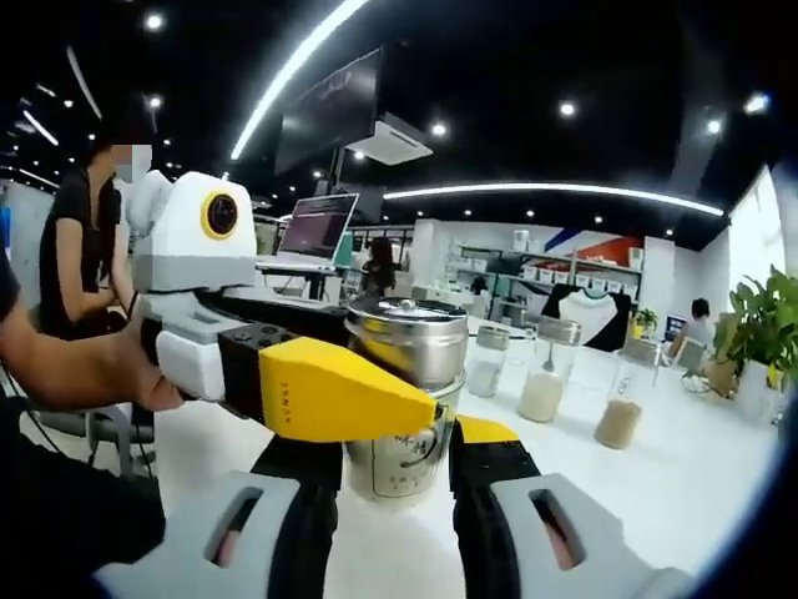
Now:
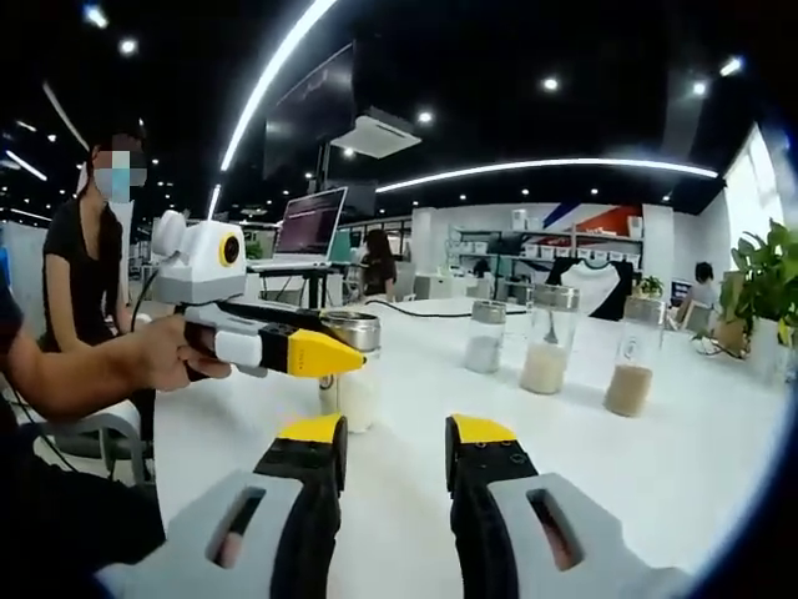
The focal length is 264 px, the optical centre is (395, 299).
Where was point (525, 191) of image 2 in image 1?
[530, 213]
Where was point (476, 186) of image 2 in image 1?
[482, 203]
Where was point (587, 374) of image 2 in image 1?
[581, 406]
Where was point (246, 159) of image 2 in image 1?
[258, 151]
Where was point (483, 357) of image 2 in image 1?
[483, 381]
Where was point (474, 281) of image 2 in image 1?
[470, 298]
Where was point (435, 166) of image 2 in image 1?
[444, 179]
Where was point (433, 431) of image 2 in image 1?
hidden
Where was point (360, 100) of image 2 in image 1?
[381, 106]
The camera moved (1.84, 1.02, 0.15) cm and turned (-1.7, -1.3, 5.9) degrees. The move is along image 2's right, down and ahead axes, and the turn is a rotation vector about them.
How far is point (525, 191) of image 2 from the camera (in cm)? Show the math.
Match in image 1: (530, 213)
Lens distortion: too large to triangulate
Estimated depth ≈ 468.2 cm
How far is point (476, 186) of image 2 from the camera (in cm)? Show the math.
Match in image 1: (482, 203)
Lens distortion: too large to triangulate
Estimated depth ≈ 522.9 cm
